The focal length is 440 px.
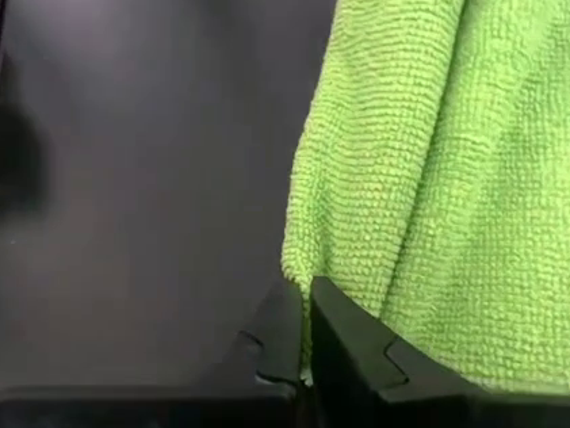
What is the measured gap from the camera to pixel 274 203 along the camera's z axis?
0.439 feet

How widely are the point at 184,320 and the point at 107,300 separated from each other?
0.030 metres

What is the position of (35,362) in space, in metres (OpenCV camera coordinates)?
(-0.083, 0.049, 0.141)

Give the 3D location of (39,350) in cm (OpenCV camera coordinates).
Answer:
(-8.2, 4.6, 14.3)

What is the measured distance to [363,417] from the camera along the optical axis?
63 millimetres

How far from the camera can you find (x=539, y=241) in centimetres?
10.1

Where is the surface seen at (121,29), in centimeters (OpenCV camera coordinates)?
(-6.9, -7.8, 18.3)

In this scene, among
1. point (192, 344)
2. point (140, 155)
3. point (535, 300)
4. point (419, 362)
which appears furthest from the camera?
point (140, 155)

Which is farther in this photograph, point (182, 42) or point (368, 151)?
point (182, 42)

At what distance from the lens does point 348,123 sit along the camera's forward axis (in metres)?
0.113

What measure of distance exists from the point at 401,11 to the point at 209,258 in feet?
0.282

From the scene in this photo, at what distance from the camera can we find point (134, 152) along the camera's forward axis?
0.158 m

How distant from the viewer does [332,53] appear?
0.122 m

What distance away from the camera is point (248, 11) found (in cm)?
16.4

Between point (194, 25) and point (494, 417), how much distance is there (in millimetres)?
170

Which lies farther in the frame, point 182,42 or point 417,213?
point 182,42

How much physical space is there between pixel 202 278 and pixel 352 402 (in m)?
0.075

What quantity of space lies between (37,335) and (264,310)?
4.06 inches

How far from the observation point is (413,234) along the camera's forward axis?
107mm

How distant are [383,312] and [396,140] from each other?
4.1 cm

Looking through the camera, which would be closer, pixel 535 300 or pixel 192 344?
pixel 535 300

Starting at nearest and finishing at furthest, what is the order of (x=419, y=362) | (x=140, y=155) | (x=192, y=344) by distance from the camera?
(x=419, y=362), (x=192, y=344), (x=140, y=155)

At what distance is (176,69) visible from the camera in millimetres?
165
